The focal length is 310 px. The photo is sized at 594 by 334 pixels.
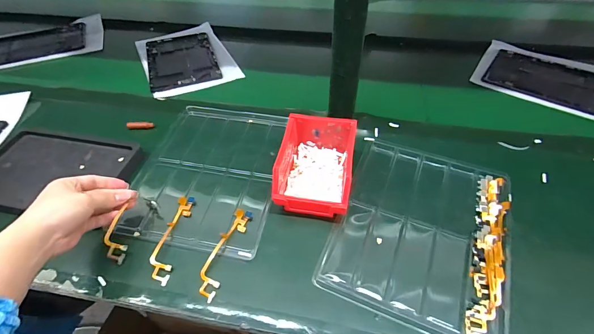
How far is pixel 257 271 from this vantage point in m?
0.404

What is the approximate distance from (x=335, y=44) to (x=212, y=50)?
45.0cm

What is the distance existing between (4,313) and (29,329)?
17.00 inches

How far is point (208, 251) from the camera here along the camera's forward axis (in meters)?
0.419

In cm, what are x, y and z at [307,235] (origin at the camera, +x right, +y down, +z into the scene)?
(1.5, 9.6, 43.9)

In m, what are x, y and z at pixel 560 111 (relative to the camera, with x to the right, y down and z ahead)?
(0.532, -0.113, 0.636)

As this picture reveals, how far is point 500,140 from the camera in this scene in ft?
1.754

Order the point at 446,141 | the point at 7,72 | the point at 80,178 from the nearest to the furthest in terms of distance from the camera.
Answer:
the point at 80,178 → the point at 446,141 → the point at 7,72

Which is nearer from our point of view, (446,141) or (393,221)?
(393,221)

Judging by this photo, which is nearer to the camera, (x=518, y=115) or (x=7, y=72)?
(x=518, y=115)

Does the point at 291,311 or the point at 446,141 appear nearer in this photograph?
the point at 291,311

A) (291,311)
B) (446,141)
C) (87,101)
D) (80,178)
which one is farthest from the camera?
(87,101)

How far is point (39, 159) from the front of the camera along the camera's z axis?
54.3 cm

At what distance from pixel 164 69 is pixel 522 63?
0.840 meters

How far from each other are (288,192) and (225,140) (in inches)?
6.86

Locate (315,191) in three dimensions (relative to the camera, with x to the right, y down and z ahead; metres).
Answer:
(0.028, 0.036, 0.476)

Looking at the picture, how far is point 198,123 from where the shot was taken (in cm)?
59.0

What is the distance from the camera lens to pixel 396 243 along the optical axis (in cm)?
42.5

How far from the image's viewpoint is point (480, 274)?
15.34 inches

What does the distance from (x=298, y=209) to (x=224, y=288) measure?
14.0 cm

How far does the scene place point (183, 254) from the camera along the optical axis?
1.376ft

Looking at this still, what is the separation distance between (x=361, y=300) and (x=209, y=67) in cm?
60.2

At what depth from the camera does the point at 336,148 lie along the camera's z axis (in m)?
0.521
